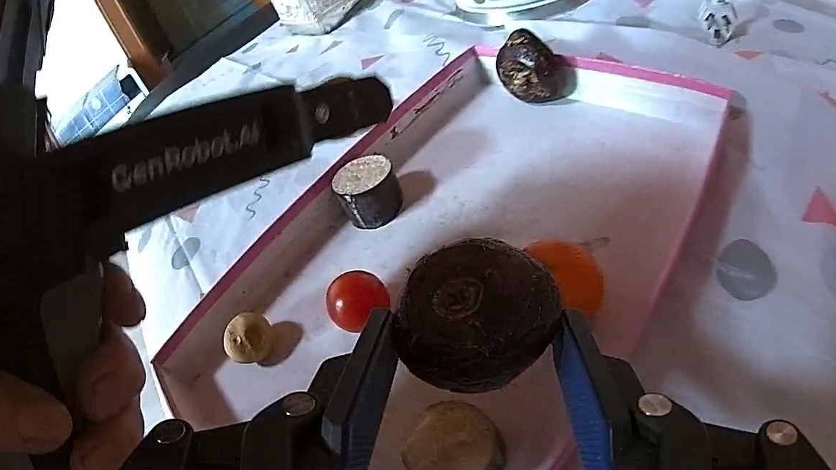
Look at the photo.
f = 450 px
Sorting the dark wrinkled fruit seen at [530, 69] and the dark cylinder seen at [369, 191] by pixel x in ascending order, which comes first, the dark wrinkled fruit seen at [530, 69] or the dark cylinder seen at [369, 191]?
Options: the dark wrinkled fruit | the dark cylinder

the dark cylinder

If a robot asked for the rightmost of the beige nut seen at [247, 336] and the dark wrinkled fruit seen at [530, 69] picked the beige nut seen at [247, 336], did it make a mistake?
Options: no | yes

yes

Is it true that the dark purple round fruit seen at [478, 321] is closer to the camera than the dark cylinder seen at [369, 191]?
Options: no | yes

yes

